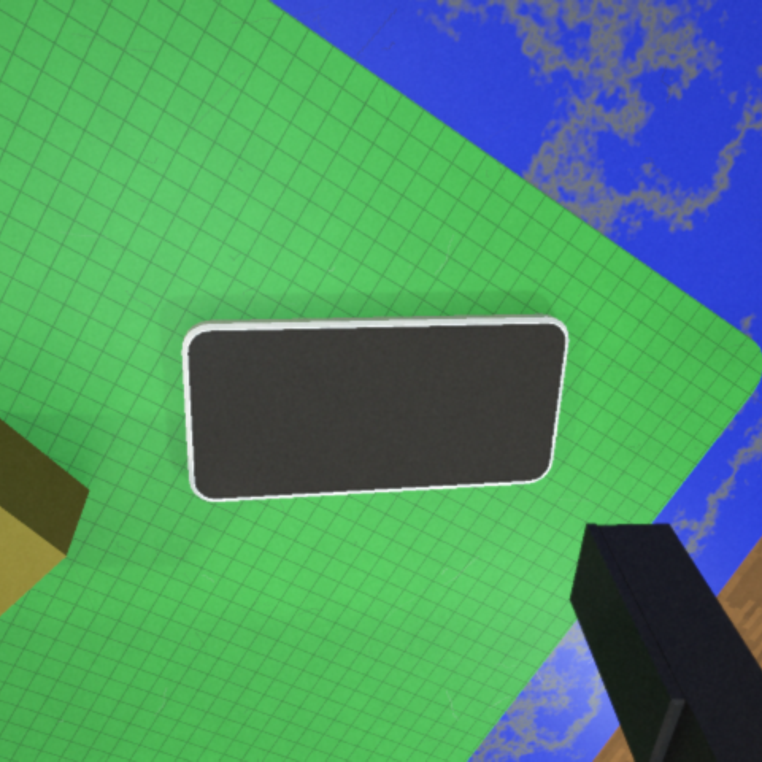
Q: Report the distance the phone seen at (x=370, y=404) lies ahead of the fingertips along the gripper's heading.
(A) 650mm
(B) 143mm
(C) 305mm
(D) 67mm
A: (B) 143mm
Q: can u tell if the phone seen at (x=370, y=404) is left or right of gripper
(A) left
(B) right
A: (B) right
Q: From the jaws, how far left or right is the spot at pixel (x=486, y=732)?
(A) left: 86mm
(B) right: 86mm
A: (B) right: 86mm
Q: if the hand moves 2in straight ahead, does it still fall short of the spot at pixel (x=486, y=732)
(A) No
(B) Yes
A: (B) Yes
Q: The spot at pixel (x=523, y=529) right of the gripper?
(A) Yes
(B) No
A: (A) Yes
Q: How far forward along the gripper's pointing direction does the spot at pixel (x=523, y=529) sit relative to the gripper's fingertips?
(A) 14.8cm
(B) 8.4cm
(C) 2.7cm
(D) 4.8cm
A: (A) 14.8cm
